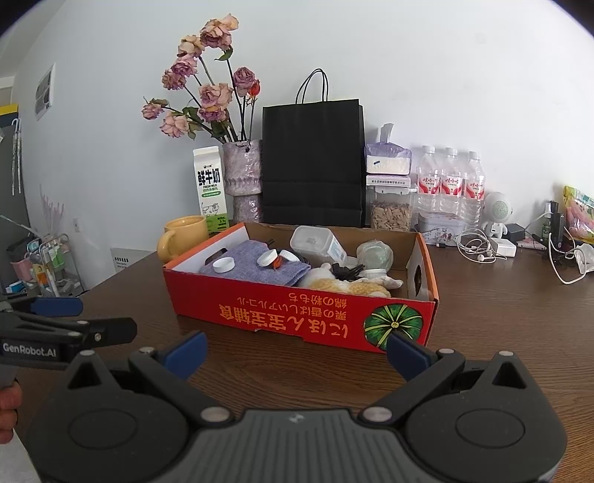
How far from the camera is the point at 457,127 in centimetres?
56.5

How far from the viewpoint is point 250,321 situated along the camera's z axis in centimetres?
31.7

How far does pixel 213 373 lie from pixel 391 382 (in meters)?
0.18

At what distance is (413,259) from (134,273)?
1.755ft

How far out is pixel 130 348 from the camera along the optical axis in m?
0.29

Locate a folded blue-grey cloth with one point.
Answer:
[253,266]

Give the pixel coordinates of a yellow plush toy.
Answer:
[334,284]

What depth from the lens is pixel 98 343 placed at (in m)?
0.14

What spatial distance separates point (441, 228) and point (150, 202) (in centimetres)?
104.3

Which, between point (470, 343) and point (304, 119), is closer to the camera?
point (470, 343)

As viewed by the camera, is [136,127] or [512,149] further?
[136,127]

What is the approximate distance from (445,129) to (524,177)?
26.8cm

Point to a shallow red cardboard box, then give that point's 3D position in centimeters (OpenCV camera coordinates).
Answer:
(297,316), at (0.0, 5.1, 29.0)

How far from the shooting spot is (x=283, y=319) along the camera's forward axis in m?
0.30

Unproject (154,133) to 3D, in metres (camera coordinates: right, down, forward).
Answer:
(-0.550, -0.515, 0.863)

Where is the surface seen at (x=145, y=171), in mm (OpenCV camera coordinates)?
(-613, -390, 944)

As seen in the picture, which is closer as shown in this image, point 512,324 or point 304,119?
point 512,324

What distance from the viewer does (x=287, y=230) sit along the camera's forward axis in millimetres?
504

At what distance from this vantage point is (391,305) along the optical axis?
249 millimetres

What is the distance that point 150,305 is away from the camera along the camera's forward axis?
0.39m

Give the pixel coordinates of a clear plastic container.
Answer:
(316,243)
